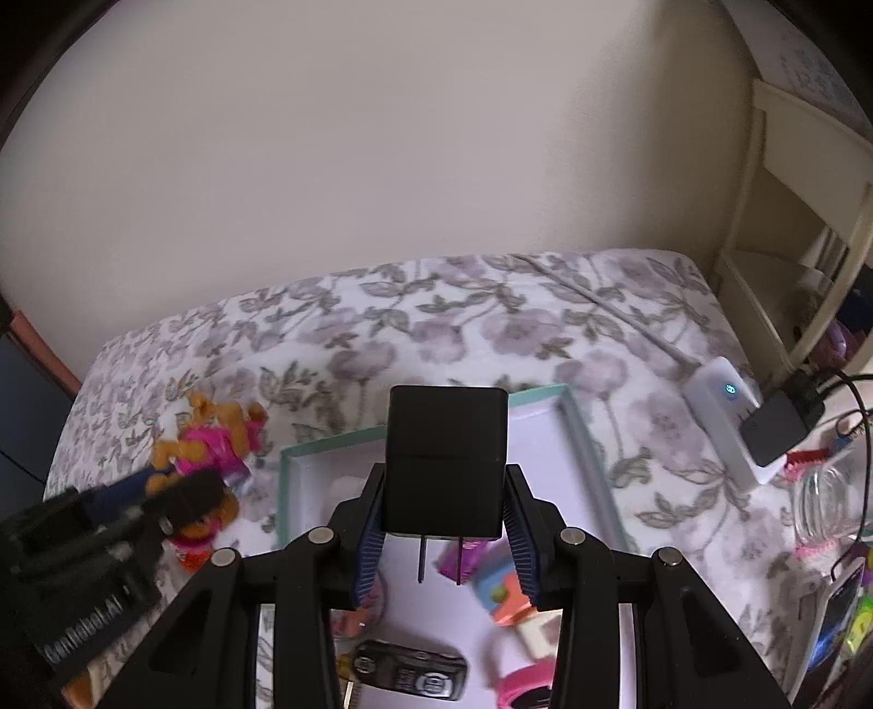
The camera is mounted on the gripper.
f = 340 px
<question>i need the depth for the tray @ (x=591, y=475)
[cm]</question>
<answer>21.7 cm.</answer>
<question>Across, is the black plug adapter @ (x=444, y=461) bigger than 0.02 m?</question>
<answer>Yes.</answer>
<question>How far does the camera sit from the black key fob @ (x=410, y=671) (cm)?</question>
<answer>14.0 cm.</answer>
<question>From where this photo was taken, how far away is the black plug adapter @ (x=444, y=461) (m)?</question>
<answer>0.104 m.</answer>
